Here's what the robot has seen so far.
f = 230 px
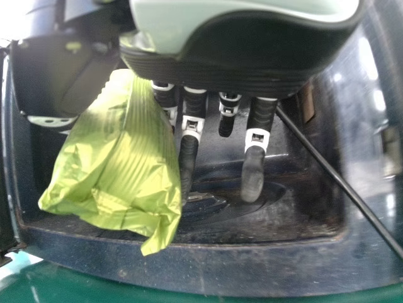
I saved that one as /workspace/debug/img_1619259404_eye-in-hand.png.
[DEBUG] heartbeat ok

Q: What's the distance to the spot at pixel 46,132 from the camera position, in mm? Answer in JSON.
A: {"answer_mm": 246}
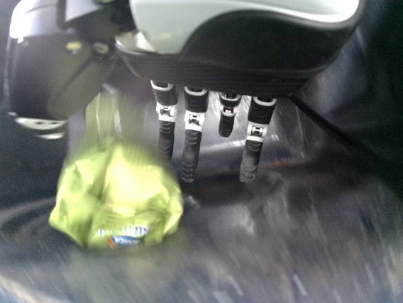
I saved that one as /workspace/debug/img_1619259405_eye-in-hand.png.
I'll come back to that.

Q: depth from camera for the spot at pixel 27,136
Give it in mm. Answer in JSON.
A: {"answer_mm": 224}
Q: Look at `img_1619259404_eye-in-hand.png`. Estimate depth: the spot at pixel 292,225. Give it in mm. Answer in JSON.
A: {"answer_mm": 141}
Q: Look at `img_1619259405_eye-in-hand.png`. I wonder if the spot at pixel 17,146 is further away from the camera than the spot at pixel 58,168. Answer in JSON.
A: {"answer": false}
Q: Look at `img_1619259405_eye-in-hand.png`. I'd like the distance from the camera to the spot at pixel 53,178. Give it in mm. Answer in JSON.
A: {"answer_mm": 251}
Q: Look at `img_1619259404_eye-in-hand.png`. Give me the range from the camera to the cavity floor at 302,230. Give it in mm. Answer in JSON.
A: {"answer_mm": 129}
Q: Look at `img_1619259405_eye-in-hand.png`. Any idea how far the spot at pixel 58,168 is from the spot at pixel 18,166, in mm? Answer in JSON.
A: {"answer_mm": 63}
